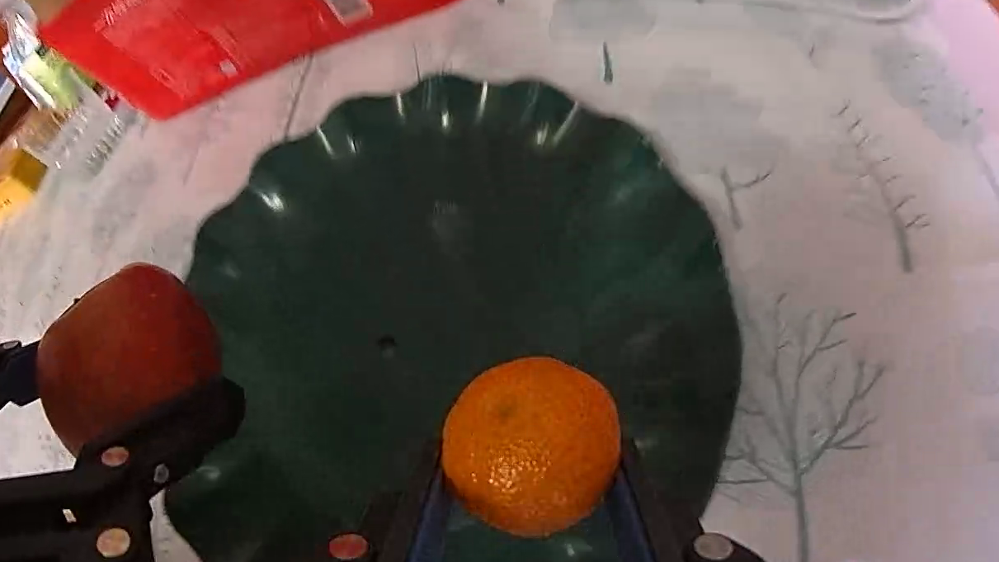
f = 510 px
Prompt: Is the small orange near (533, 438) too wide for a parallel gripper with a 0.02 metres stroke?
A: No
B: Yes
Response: B

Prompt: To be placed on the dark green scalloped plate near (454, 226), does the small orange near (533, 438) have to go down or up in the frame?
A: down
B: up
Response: B

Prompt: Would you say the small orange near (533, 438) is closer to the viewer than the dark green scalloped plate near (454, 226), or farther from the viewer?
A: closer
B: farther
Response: A

